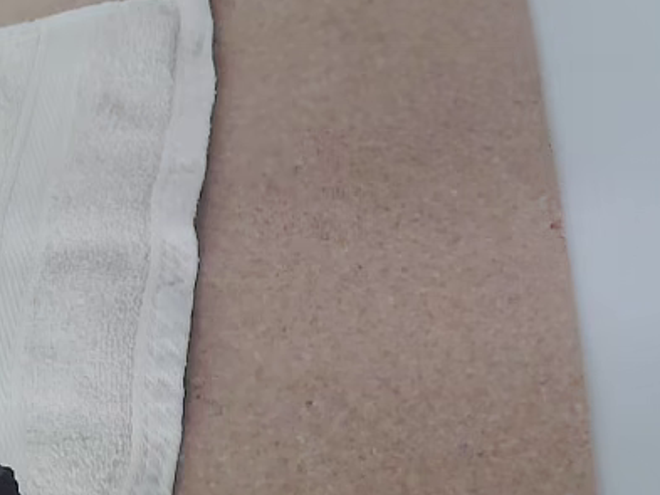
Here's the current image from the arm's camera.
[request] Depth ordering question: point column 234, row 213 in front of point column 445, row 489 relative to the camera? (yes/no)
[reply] No.
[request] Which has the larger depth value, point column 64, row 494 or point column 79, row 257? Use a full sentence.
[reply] Between point column 64, row 494 and point column 79, row 257, the one lying at greater depth is point column 79, row 257.
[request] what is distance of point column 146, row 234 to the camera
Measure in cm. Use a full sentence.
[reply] Point column 146, row 234 is at a depth of 32.7 centimeters.
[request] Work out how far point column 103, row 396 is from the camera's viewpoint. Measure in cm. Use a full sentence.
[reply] Point column 103, row 396 lies at roughly 29.9 centimeters from the camera.
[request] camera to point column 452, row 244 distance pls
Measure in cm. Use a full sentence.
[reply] In camera coordinates, point column 452, row 244 has a depth of 30.9 centimeters.
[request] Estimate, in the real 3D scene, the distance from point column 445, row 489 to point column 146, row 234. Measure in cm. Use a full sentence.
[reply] Point column 445, row 489 and point column 146, row 234 sit about 13.9 centimeters from each other.
